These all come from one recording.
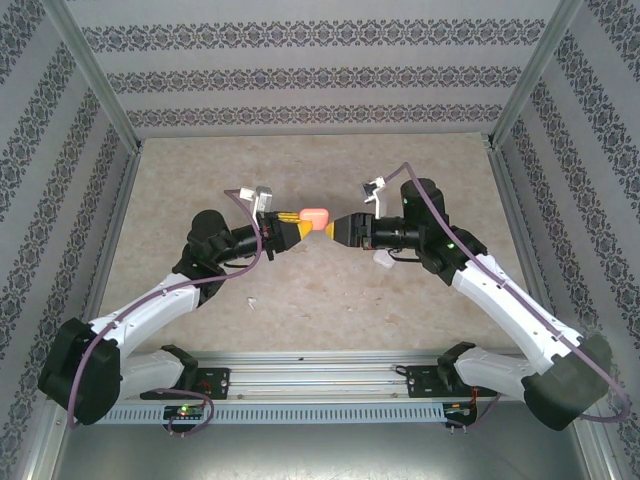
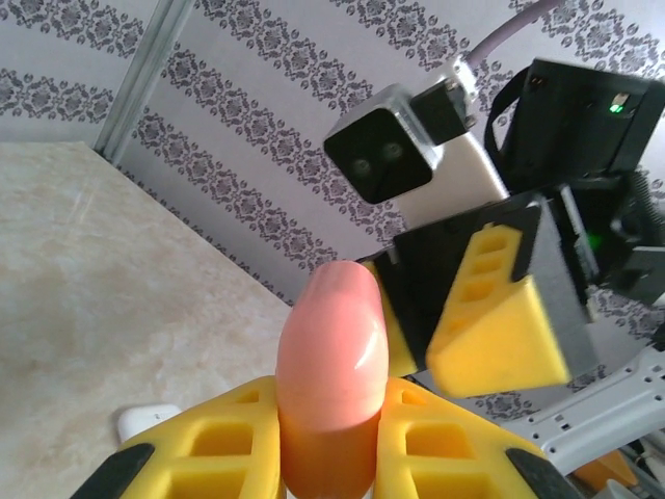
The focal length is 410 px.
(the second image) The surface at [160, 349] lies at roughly 0.464 metres from the camera.
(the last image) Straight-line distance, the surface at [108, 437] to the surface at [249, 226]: 0.480 metres.
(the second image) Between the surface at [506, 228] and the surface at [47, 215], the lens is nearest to the surface at [506, 228].
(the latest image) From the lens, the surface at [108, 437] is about 0.352 metres away.
